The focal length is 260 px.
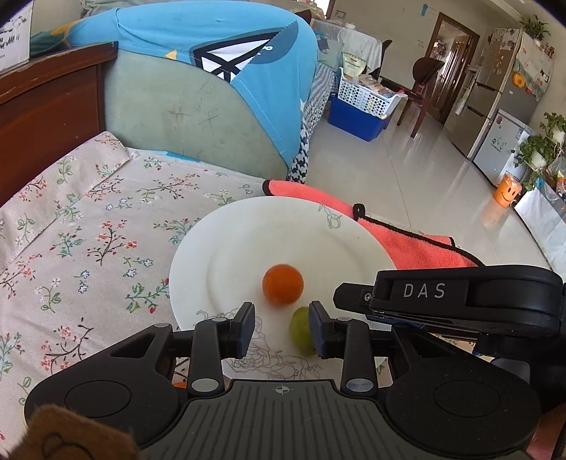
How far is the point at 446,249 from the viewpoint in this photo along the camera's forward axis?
25.6 cm

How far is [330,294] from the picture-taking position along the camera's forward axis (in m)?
0.23

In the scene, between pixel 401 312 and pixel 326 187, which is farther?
pixel 326 187

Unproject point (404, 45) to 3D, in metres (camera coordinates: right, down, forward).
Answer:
(2.043, -3.367, 3.191)

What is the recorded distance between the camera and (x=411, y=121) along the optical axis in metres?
2.26

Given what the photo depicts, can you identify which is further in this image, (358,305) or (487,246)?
(487,246)

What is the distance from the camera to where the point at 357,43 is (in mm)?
1740

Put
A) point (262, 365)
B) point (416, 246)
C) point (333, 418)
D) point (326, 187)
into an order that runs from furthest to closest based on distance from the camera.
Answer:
point (326, 187) > point (416, 246) > point (262, 365) > point (333, 418)

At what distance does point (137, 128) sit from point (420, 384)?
0.46 m

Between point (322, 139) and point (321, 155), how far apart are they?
23.8 centimetres

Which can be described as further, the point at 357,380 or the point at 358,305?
the point at 358,305

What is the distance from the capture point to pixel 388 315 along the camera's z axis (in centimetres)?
11.6

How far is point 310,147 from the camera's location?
4.269ft

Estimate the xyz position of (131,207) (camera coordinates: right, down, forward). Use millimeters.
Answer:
(-175, -43, 267)

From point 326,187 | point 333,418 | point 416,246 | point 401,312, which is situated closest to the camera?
point 333,418

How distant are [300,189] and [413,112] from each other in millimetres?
2685

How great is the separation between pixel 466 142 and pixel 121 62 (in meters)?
3.32

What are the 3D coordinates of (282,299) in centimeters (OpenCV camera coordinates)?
(-0.1, 4.4, 20.7)

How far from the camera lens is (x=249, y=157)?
35.9 centimetres

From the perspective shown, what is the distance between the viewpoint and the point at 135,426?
41mm

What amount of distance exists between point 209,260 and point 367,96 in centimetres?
163.4

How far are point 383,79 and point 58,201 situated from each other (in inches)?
98.66

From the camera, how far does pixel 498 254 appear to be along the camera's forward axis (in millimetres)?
1101
